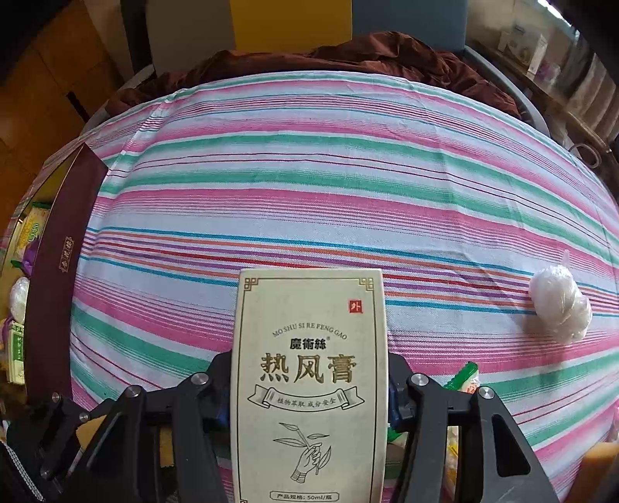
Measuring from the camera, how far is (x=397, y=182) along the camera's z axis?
0.503 feet

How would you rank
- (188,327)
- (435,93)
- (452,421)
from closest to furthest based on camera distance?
(452,421) → (188,327) → (435,93)

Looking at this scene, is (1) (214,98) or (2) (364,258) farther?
(1) (214,98)

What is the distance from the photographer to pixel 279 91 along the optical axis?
0.683 ft

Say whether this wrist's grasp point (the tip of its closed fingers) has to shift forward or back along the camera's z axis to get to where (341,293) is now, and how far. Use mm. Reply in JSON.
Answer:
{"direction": "back", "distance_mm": 41}

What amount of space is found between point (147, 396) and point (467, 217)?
0.21 meters

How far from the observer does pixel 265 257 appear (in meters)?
0.14

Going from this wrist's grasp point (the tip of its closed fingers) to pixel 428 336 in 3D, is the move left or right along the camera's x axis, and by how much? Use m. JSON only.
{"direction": "right", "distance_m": 0.066}

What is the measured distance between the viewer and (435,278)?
127 millimetres

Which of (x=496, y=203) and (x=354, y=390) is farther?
(x=496, y=203)

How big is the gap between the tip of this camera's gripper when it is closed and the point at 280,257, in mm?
48

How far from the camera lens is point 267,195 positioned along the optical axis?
15.4 cm

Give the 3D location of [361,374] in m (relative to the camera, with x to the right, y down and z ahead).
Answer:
(0.019, 0.036, 0.076)

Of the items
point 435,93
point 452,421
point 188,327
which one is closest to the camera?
point 452,421

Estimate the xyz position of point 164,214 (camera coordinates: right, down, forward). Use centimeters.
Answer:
(-11.0, -4.3, 15.6)

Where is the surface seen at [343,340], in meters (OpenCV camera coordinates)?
(0.012, 0.024, 0.081)

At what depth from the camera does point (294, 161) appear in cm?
16.4

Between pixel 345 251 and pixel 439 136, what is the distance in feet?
0.52

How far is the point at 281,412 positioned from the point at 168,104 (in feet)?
1.28

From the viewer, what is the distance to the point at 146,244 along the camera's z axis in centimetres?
14.7

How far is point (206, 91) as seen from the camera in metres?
0.23

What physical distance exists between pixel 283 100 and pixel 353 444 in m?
0.28

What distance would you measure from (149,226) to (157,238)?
0.68 inches

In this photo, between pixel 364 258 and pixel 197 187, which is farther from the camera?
pixel 197 187

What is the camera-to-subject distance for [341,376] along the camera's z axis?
76 millimetres

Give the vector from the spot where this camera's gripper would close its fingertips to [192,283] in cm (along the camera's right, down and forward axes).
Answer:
(-7.2, -2.8, 0.5)

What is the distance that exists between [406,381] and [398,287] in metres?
0.06
